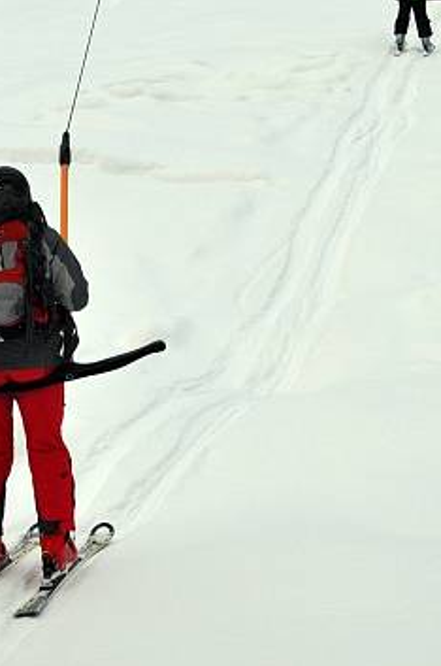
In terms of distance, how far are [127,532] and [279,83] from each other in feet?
29.8

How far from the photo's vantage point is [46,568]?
493cm

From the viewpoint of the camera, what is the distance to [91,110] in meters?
12.4

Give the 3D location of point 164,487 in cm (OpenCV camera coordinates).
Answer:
(-27, 74, 584)

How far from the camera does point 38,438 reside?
495 centimetres

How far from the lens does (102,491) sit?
587cm

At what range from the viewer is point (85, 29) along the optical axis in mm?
16670

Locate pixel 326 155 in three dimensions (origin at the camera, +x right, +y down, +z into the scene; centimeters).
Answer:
(105, -173, 1148)

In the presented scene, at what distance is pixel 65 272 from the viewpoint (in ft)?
15.7

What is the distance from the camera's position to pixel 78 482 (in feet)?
19.8

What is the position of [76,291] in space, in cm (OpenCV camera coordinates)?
(-59, -17, 480)

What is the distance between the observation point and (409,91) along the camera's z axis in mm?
13449

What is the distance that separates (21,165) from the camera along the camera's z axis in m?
10.6

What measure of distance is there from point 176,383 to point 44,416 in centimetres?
237

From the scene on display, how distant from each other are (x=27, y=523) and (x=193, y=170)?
5.62 m

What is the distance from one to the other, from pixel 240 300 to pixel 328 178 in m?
2.83

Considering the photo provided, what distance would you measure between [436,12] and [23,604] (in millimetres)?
14334
